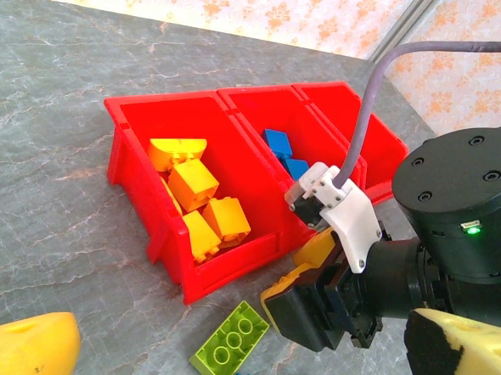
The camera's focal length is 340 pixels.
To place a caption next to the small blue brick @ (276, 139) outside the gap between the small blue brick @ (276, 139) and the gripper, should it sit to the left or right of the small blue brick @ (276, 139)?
right
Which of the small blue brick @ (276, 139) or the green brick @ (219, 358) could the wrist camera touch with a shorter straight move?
the green brick
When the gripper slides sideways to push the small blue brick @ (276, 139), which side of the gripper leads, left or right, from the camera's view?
right
